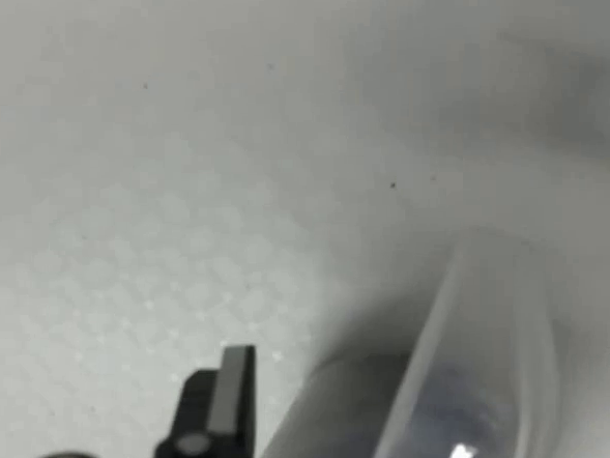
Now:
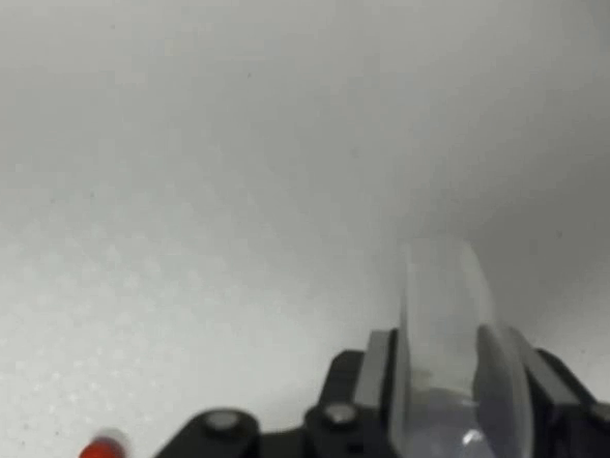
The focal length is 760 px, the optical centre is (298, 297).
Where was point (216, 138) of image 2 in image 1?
[221, 350]
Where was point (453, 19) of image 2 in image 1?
[496, 213]
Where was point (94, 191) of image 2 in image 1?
[95, 403]
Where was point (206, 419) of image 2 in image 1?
on the gripper
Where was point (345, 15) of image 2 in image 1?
[357, 213]
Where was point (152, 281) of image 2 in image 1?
out of view
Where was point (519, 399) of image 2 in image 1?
on the gripper
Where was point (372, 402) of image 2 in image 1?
on the gripper
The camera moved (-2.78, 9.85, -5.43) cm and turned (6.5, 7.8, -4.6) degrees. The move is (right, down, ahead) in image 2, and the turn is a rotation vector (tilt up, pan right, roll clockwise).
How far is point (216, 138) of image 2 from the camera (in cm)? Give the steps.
Same point in image 1: (221, 350)
Lens distortion: small
Corrected for the turn = (221, 350) rotated by (-6.5, -7.8, 4.6) degrees = (105, 429)
Shift in y = 429 − 138 = 291 px
Pixels from centre = 429 − 297 = 132 px
Depth = (focal length × move down − pixels from centre × move ahead) / shift = (760 × 9.85 − 132 × (-5.43)) / 291 = (7486 − (-716.76)) / 291 = 8202.76 / 291 = 28.2 cm
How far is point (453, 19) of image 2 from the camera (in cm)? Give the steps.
Same point in image 1: (496, 213)
Lens distortion: small
Corrected for the turn = (496, 213) rotated by (-6.5, -7.8, 4.6) degrees = (390, 312)
Shift in y = 312 − 19 = 293 px
Pixels from centre = 312 − 297 = 15 px
Depth = (focal length × move down − pixels from centre × move ahead) / shift = (760 × 9.85 − 15 × (-5.43)) / 293 = (7486 − (-81.45)) / 293 = 7567.45 / 293 = 25.8 cm
